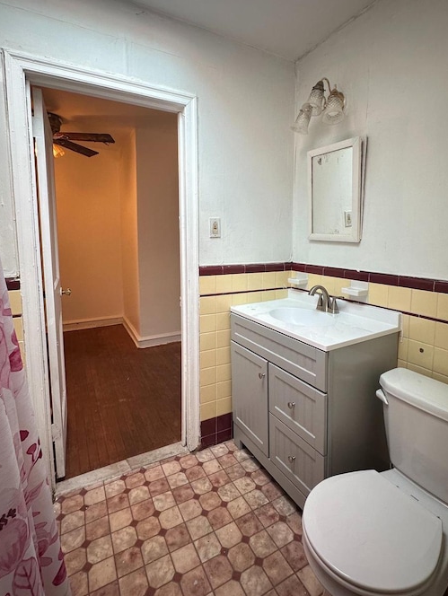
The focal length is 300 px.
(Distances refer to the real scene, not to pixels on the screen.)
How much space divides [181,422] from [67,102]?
7.96ft

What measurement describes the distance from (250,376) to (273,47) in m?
1.93

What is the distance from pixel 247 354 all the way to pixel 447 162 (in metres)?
1.30

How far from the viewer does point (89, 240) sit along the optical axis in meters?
4.08

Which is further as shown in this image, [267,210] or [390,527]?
[267,210]

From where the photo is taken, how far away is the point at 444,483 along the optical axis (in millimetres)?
1071

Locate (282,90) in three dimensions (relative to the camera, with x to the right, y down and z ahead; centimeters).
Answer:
(37, -133, 178)

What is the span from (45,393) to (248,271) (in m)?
1.25

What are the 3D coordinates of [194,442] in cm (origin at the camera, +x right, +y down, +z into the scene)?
(-18, 86, 194)

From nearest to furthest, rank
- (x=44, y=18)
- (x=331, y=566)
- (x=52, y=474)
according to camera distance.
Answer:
1. (x=331, y=566)
2. (x=44, y=18)
3. (x=52, y=474)

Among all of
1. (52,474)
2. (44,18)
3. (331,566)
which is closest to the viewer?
(331,566)

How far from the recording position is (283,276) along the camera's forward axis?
2.05m

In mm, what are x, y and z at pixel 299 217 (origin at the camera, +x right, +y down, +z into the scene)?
(506, -547, 1953)

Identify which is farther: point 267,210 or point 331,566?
point 267,210

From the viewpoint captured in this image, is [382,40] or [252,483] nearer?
[382,40]

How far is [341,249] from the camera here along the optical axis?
1.69 meters

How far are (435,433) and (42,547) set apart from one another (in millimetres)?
1217

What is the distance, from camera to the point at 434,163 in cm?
121

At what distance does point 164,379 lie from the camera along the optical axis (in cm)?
280

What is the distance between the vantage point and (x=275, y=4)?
1.31m

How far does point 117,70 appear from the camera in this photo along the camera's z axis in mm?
1368

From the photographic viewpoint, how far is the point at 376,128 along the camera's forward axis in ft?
4.56

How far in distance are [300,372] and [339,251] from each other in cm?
77
